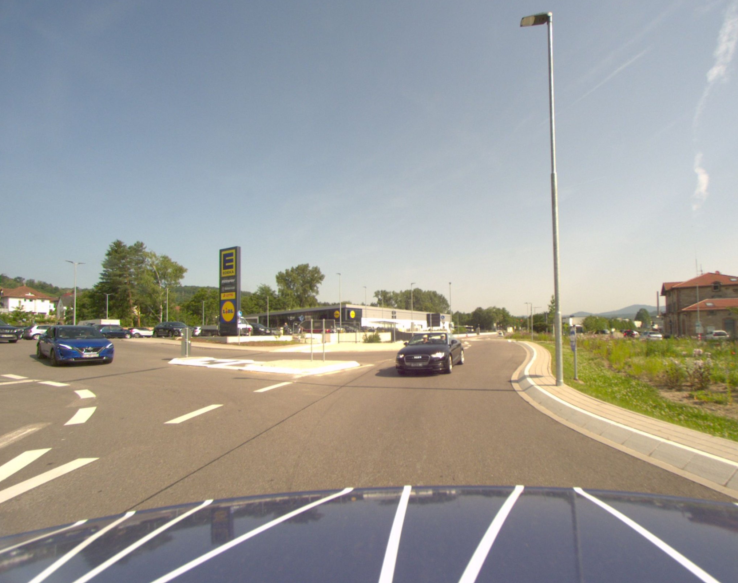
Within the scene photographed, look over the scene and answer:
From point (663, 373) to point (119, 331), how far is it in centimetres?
4793

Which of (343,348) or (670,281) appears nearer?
(343,348)

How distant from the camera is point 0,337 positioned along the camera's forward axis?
22.2 meters

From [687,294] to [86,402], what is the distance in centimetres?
7074

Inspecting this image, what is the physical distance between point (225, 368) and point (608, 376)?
14534 mm

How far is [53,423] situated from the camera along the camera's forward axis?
692cm

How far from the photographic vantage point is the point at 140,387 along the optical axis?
1094 cm

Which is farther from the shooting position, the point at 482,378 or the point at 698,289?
the point at 698,289

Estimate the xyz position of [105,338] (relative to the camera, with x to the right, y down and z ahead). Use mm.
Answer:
(-12013, 2305, 16861)

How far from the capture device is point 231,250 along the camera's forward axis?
1234 inches

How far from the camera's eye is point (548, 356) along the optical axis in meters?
13.0

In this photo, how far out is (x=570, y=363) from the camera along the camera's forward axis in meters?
11.1

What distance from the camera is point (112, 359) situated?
15.9 metres

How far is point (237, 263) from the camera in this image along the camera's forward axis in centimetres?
3076

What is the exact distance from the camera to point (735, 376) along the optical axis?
560 cm

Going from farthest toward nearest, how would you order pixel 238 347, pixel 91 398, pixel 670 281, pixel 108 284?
pixel 108 284 → pixel 670 281 → pixel 238 347 → pixel 91 398

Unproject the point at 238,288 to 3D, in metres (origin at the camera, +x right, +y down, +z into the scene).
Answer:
(-11.06, -0.14, 30.60)

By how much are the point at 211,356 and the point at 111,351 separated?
211 inches

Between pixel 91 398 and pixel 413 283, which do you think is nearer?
pixel 91 398

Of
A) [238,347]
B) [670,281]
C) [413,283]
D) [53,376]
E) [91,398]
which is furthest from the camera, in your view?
[670,281]

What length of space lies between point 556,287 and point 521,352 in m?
12.1

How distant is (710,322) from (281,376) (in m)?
60.3

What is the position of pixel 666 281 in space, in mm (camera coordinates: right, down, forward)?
(54627, -1995, 54643)
